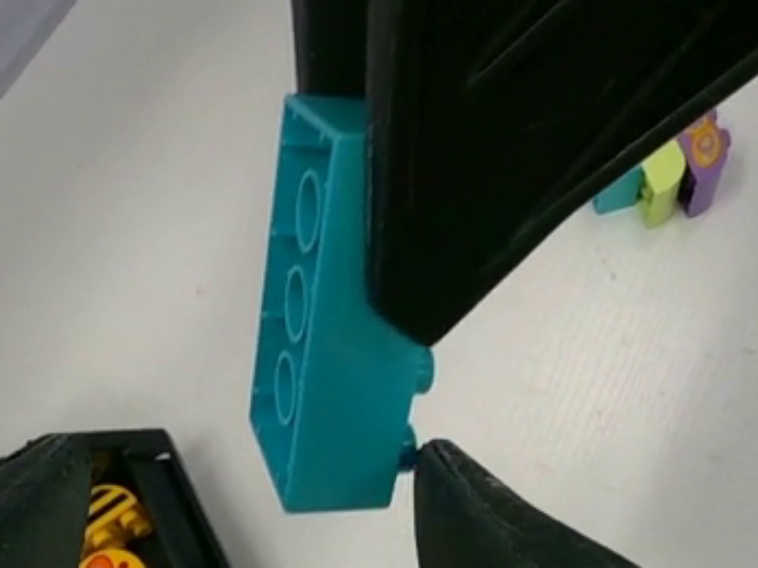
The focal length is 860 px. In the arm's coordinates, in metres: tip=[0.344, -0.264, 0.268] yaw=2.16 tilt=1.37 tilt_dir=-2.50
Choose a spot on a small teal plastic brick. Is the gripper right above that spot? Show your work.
Small teal plastic brick: pixel (336, 384)
Going straight down, the gripper lands at: (250, 462)
Error right in the picture ~ 0.020 m
Error up in the picture ~ 0.003 m
Picture right, in the arm's axes = (cos(yaw), sin(yaw)) = (cos(2.16), sin(2.16)) = (-0.556, 0.831)
Picture up, in the arm's axes = (-sin(yaw), cos(yaw)) = (-0.831, -0.556)
Move = error right * picture right + error up * picture up = 0.020 * (-0.556, 0.831) + 0.003 * (-0.831, -0.556) = (-0.014, 0.015) m
Goal = tip + move = (0.344, -0.264) + (-0.014, 0.015) = (0.330, -0.249) m
Distance to move = sqrt((-0.014)**2 + 0.015**2) = 0.021 m
Lined up (within 0.02 m)? 0.021 >= 0.02, so no
